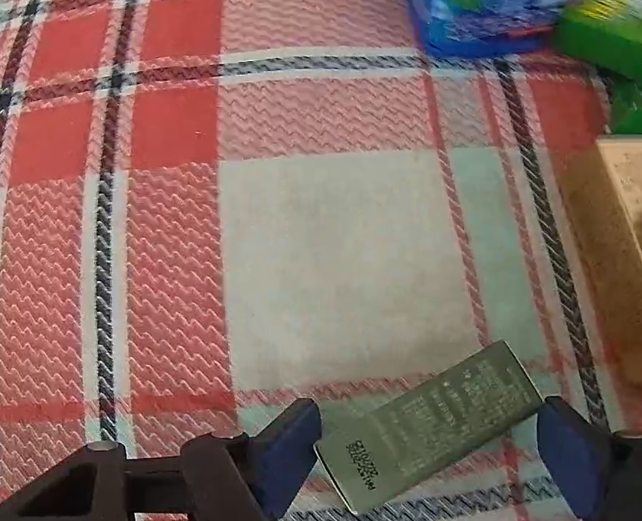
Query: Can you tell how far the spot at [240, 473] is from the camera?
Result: 10.1 cm
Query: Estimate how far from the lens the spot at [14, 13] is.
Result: 21.5 cm
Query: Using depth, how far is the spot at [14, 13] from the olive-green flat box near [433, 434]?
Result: 24.4 cm
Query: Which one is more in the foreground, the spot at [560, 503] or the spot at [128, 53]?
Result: the spot at [560, 503]
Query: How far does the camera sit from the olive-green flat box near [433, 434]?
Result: 13.3 cm
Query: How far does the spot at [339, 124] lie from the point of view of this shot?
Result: 20.0 cm
